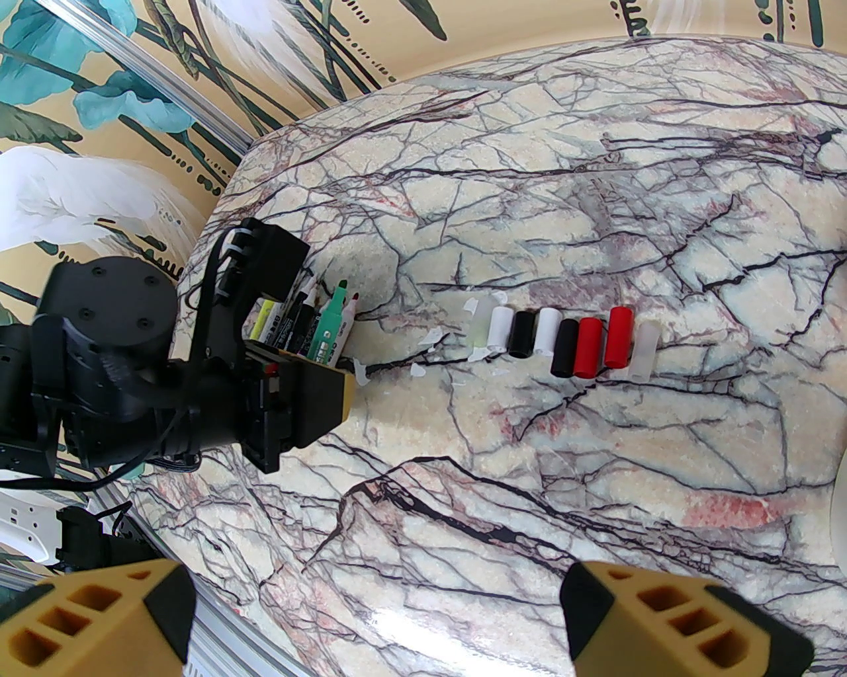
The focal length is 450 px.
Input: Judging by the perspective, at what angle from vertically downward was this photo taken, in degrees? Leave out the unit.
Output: 40
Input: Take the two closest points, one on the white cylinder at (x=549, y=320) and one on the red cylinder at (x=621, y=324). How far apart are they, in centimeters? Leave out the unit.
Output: 4
